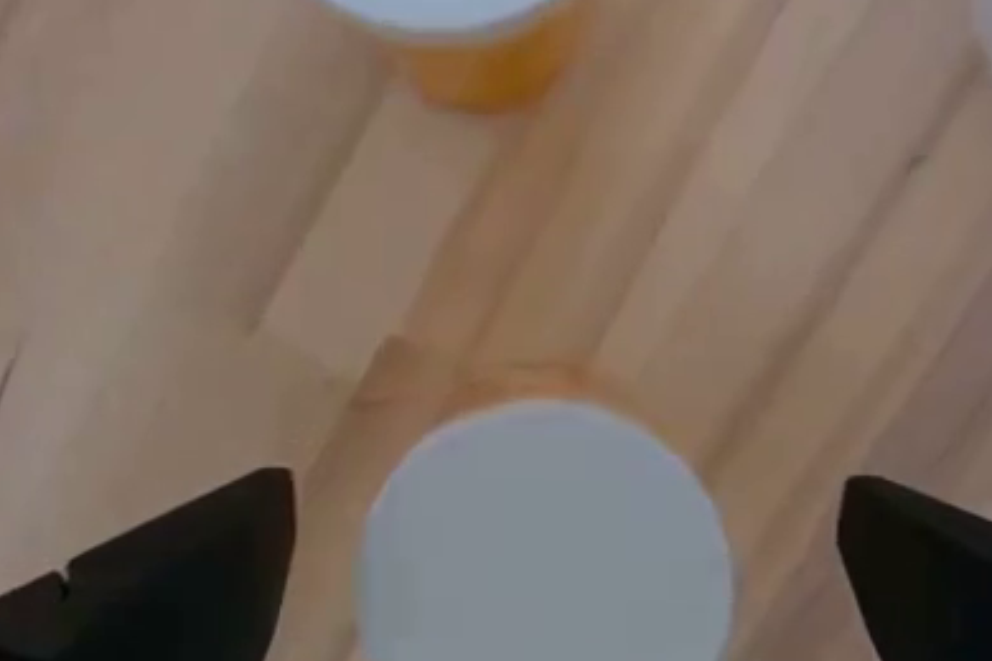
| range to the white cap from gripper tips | 0.019 m |
